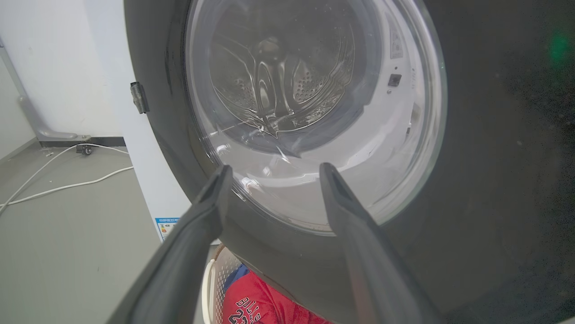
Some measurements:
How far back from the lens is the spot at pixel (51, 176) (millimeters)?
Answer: 831 millimeters
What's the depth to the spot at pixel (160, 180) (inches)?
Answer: 18.1 inches
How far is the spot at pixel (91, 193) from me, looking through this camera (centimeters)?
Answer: 77.7 centimeters
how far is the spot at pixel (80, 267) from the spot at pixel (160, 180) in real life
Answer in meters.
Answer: 0.375 meters
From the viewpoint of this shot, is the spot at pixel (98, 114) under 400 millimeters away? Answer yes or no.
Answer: no
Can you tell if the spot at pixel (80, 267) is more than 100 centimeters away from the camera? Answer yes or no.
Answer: no
